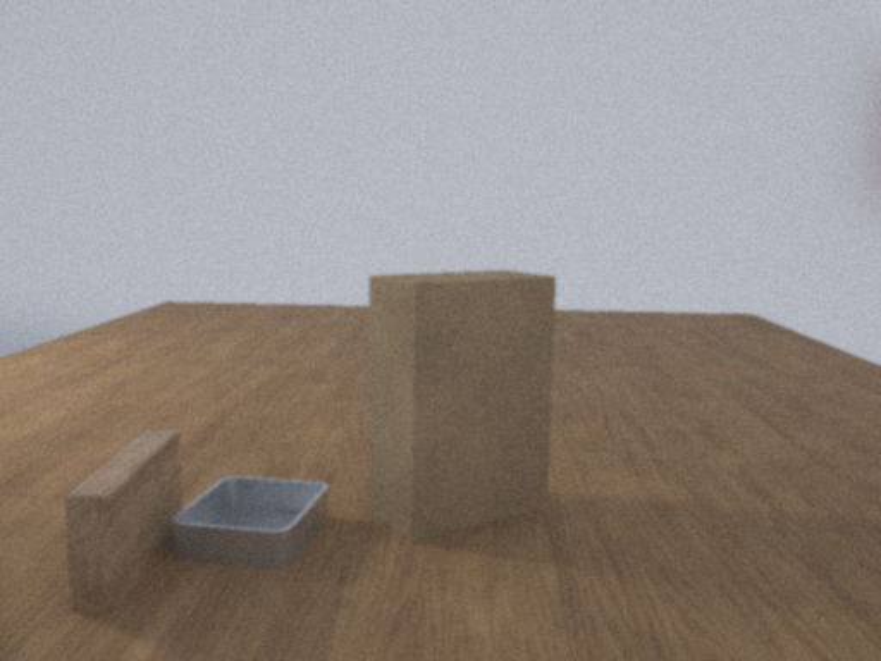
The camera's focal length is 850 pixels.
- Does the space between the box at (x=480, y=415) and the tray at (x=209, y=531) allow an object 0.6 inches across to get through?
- yes
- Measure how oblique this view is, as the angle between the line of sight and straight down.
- roughly 81°
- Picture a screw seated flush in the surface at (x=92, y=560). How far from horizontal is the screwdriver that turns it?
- roughly 0°
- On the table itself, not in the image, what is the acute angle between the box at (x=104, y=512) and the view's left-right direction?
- roughly 89°
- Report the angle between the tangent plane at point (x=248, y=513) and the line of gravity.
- roughly 88°
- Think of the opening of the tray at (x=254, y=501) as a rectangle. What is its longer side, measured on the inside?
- roughly 3.0 inches
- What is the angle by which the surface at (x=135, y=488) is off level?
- roughly 89°
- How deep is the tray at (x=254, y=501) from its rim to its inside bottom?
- roughly 0.7 inches
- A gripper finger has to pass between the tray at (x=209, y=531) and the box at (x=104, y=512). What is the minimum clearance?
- roughly 0.3 inches
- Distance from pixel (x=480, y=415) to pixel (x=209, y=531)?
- roughly 6.5 inches
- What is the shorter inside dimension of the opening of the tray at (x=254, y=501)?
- roughly 2.5 inches
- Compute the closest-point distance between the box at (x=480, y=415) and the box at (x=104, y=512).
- roughly 4.4 inches
